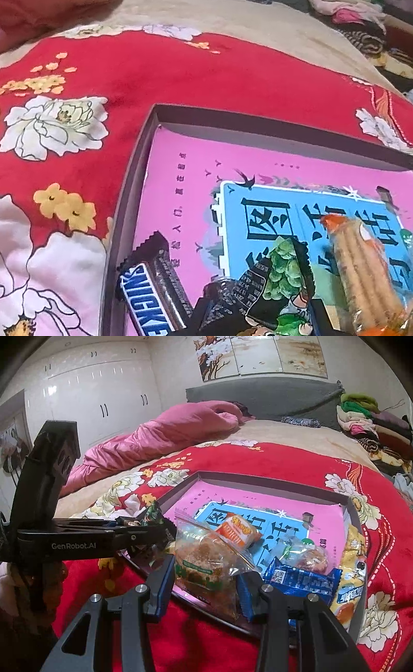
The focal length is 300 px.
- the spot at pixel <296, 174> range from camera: 0.254 metres
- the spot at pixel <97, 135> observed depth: 0.242 metres
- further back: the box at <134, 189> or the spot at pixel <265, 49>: The spot at pixel <265, 49>
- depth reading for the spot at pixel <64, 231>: 0.158 metres
